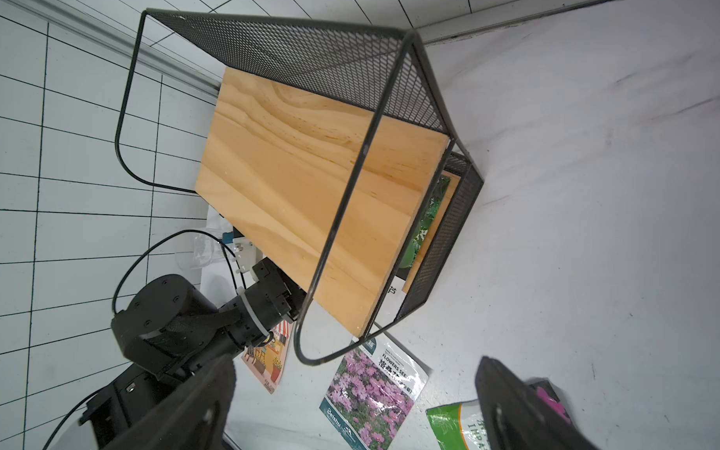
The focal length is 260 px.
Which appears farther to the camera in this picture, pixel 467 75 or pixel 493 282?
pixel 467 75

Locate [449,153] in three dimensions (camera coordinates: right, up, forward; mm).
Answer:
(58, 43, 172)

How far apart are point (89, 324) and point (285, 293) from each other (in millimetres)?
540

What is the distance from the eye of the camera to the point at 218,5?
1.293 ft

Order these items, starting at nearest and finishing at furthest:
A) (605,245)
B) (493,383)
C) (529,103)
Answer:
(493,383)
(605,245)
(529,103)

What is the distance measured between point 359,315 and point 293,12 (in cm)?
40.6

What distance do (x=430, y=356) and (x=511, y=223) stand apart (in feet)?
0.59

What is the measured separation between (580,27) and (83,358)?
3.080ft

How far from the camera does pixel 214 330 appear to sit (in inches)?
9.95

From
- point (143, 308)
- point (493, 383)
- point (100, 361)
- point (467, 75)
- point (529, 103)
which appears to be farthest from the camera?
point (100, 361)

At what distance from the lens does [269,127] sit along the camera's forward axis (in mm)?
261

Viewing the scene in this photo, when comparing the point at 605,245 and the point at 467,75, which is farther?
the point at 467,75

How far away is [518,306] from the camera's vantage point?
0.29m

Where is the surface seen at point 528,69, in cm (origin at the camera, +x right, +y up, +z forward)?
(18.5, 15.9, 29.0)

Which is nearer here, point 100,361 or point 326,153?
point 326,153

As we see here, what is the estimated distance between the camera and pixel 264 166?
264 millimetres

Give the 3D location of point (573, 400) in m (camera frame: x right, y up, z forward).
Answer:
(0.208, -0.160, 0.260)

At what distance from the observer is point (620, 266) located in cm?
24.6

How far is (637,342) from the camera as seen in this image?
0.783 feet

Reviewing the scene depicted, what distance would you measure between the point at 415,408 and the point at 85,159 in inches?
28.16

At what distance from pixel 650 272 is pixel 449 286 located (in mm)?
176

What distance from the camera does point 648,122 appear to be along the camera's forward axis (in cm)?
24.0

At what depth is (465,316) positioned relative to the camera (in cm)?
31.6
